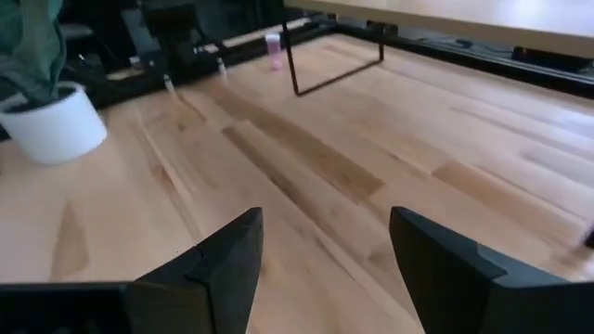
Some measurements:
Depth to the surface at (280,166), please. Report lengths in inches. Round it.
~14 inches
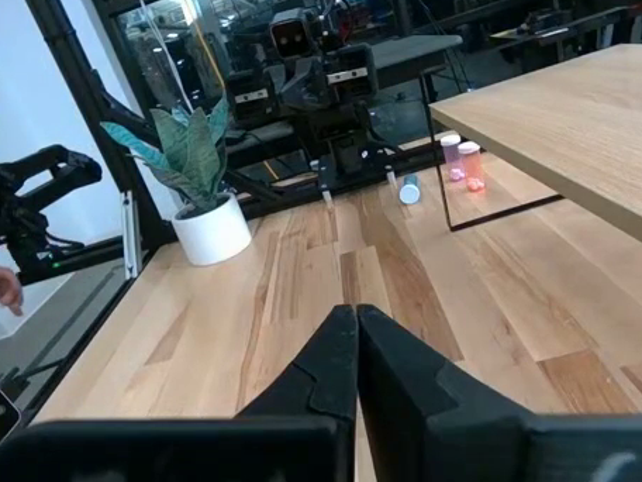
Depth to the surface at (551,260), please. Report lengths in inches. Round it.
~16 inches
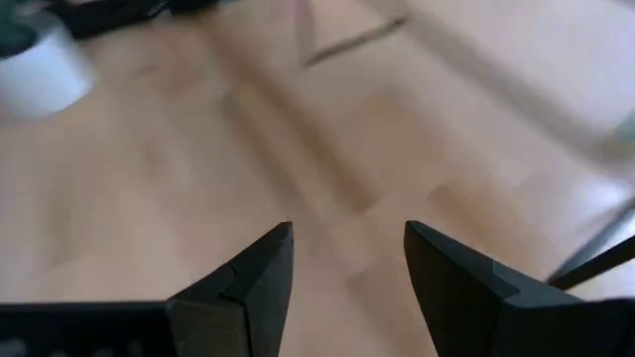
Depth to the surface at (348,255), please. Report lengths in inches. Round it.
~12 inches
